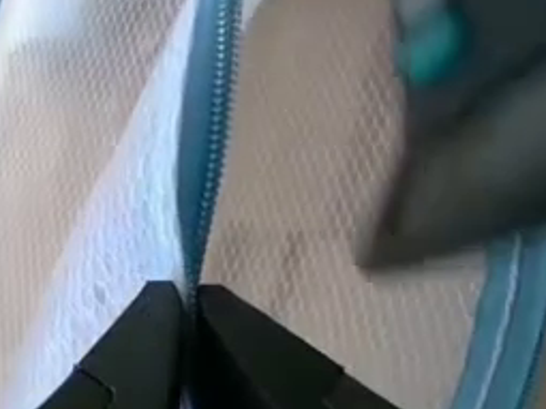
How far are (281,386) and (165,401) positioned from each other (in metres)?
0.012

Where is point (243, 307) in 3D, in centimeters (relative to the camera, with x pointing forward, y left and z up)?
(9.7, 0.5, -1.4)

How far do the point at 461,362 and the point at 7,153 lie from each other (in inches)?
7.70

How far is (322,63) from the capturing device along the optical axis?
0.774ft

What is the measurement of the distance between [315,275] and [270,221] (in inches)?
0.92

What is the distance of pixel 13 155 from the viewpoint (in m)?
0.281

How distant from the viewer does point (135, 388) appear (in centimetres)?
6.8

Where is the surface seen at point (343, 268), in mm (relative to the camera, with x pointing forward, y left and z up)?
(208, -19, -18)

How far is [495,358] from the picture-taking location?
0.185 metres

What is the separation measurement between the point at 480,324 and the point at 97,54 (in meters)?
0.176

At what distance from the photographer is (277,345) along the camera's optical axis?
8.4cm

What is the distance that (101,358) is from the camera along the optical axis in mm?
75

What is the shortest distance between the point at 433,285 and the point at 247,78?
0.096 metres

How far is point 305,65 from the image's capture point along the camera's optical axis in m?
0.238

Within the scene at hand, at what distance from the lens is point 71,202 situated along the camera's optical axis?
0.261 meters

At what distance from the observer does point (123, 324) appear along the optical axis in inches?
3.37

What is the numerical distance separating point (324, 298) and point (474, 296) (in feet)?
0.128

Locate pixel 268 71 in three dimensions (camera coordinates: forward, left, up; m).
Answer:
(0.243, 0.003, 0.045)
